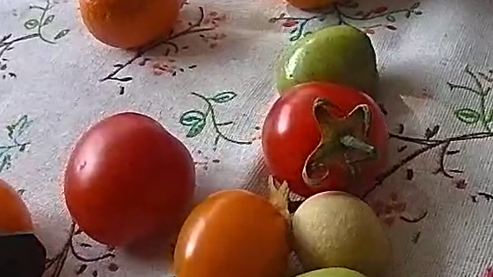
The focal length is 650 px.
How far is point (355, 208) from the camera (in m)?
0.169
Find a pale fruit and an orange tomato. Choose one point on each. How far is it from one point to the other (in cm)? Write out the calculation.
Pale fruit: at (341, 234), depth ≈ 16.4 cm
Orange tomato: at (231, 247), depth ≈ 15.9 cm
Offset in the image plane ≈ 2.7 cm
Depth offset = 16.4 − 15.9 = 0.5 cm
Total distance = √(offset in the image plane² + depth offset²) = √(2.7² + 0.5²) = 2.7 cm
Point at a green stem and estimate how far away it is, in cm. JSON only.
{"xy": [357, 145], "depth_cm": 17.2}
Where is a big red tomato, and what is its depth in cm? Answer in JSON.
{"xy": [128, 177], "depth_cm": 17.5}
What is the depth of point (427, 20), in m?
0.233
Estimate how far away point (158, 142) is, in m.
0.180
